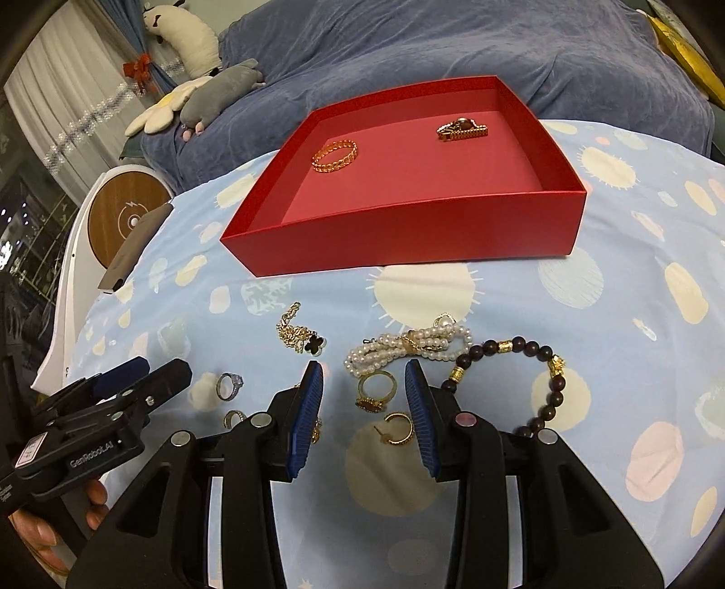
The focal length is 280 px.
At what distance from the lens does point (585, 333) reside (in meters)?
0.116

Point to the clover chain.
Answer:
(302,340)

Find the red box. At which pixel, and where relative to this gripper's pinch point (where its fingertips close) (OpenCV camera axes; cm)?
(408, 230), offset (2.4, -7.2, 2.2)

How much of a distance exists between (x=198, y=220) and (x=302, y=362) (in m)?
0.306

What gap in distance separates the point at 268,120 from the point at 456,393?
35.86 inches

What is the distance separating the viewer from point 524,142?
0.630 feet

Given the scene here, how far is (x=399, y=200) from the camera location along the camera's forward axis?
0.711ft

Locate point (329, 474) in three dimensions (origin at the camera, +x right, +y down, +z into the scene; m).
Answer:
(-0.018, 0.094, 0.123)

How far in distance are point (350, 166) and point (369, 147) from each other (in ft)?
0.127

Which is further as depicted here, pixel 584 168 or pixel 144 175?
pixel 144 175

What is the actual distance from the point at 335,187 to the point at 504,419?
0.242 meters

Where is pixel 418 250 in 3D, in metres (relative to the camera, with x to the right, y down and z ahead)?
(0.033, -0.026, 0.164)

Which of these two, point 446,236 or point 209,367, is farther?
point 209,367

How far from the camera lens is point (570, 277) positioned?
0.445ft

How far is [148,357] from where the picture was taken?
0.223m

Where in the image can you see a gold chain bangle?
(335, 156)

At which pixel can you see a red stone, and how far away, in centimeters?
(375, 393), 14.1 centimeters

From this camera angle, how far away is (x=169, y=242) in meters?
0.346

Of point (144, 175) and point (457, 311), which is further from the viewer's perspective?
point (144, 175)

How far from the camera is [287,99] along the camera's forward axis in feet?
2.245

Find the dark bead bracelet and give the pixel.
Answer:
(535, 376)

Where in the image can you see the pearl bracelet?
[408, 347]

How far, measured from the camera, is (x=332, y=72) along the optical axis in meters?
0.676
